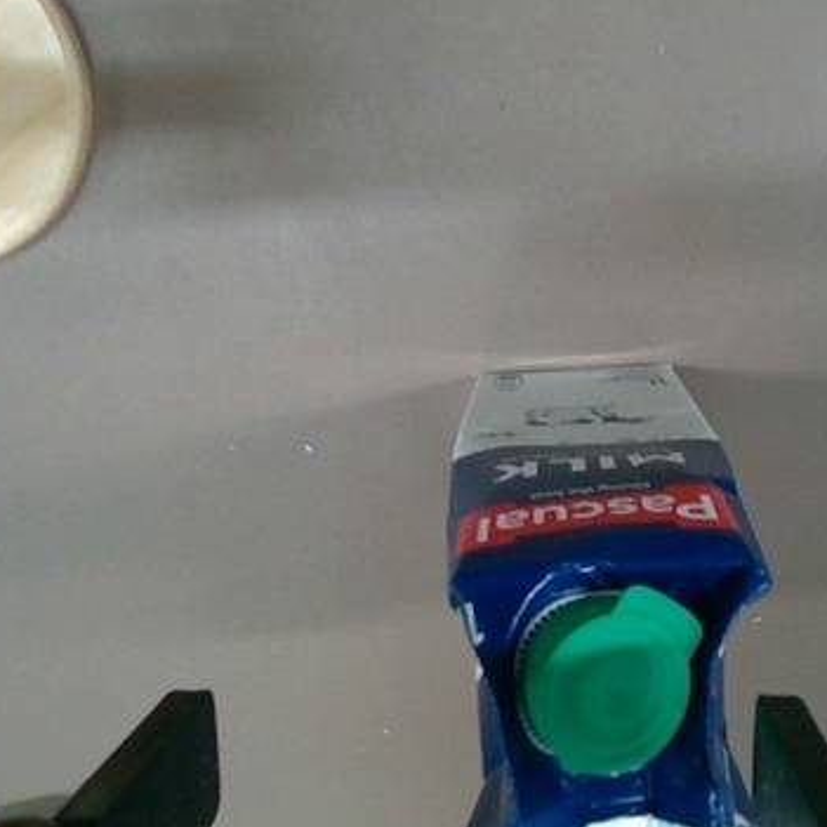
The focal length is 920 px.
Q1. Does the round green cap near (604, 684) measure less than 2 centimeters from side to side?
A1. No.

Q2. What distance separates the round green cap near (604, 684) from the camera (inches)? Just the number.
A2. 6.4

